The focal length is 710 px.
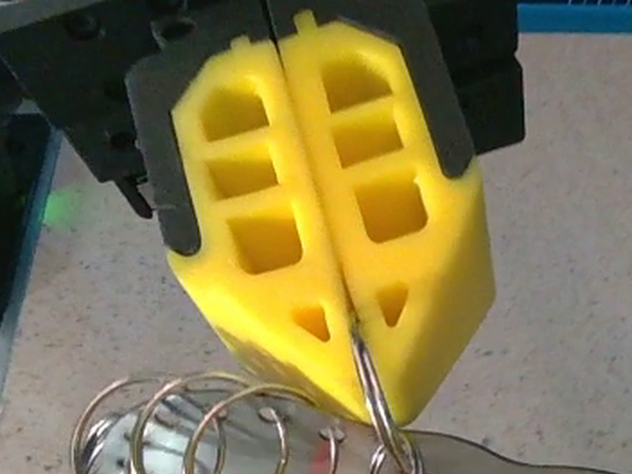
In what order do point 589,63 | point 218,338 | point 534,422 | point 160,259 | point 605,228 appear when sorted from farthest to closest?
point 589,63
point 605,228
point 160,259
point 218,338
point 534,422

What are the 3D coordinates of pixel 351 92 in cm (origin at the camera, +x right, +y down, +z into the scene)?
(0.6, -2.5, 12.1)

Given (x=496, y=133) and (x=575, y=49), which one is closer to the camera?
(x=496, y=133)

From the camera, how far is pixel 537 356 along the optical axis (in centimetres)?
45.0

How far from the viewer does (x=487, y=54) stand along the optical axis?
0.513 ft

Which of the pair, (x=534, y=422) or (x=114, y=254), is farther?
(x=114, y=254)

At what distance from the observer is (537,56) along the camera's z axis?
2.297ft

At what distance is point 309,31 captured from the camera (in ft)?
0.394

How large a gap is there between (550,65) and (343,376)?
0.663m

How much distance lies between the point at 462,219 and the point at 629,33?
77.9 cm

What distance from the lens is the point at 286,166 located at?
11.1 centimetres

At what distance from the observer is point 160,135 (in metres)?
0.118

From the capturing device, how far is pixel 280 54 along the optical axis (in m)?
0.120

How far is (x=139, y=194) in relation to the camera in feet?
0.594

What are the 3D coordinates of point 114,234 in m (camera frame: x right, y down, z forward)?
(-0.142, -0.002, 0.515)

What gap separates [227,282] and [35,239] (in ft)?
1.454

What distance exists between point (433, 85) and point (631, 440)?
374 millimetres

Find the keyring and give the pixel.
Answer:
(372, 374)
